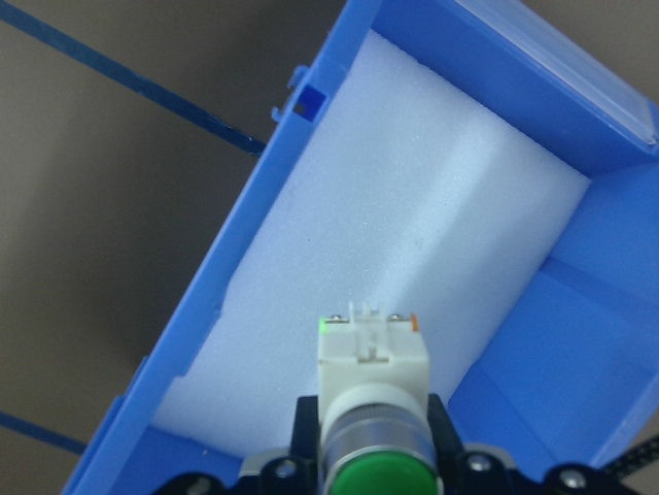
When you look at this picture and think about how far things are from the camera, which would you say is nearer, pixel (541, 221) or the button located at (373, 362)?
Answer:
The button located at (373, 362).
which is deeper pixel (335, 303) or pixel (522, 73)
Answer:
Pixel (335, 303).
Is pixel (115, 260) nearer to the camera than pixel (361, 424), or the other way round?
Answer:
Pixel (361, 424).
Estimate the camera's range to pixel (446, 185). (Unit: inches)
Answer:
About 12.3 inches.
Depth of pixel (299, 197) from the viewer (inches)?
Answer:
About 11.8 inches.
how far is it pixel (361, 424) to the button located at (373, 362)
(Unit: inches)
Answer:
About 0.8 inches.
